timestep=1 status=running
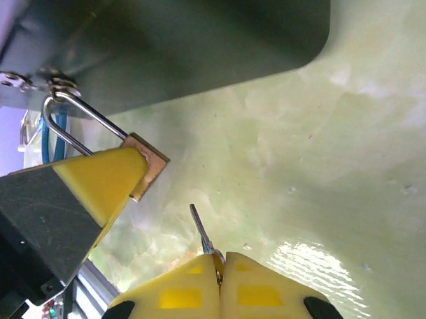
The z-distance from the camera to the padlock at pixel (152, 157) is 14.4 centimetres.
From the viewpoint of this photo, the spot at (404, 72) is 8.7 centimetres away.
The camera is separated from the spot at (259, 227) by 12.8 centimetres.
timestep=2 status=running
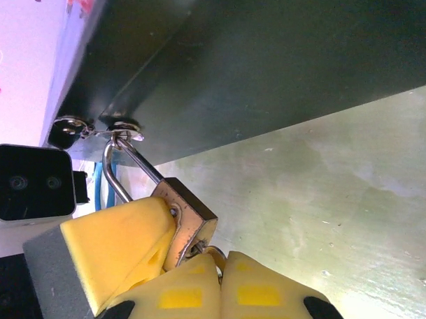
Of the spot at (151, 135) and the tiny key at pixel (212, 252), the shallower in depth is the tiny key at pixel (212, 252).
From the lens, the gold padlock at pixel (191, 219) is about 9.3 centimetres away.
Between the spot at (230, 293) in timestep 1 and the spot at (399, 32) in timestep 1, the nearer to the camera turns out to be the spot at (230, 293) in timestep 1.
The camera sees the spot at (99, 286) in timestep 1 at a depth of 27.3 centimetres.
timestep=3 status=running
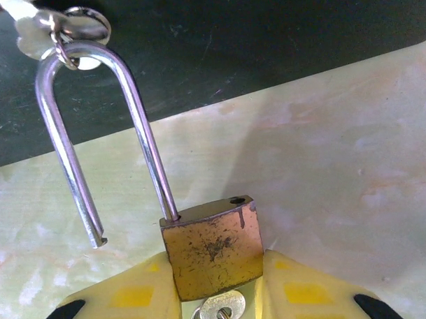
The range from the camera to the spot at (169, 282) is 7.2 centimetres.
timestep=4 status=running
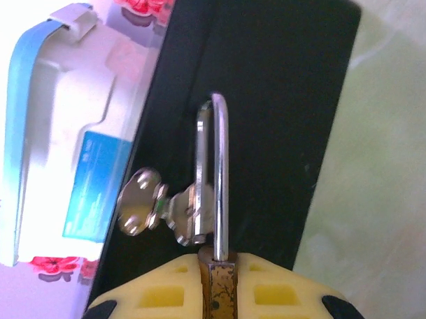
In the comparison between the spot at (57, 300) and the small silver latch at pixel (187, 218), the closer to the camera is the small silver latch at pixel (187, 218).
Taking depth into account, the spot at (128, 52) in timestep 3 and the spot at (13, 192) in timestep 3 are 10.0 centimetres apart.
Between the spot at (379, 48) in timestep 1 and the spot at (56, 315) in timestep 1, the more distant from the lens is the spot at (56, 315) in timestep 1.
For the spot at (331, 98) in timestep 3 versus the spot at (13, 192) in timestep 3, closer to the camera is the spot at (331, 98) in timestep 3.
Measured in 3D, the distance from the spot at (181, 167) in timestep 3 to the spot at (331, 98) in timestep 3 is 6.5 centimetres.
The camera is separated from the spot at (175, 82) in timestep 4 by 9.0 centimetres.
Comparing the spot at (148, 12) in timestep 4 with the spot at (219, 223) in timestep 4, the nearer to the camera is the spot at (219, 223) in timestep 4.
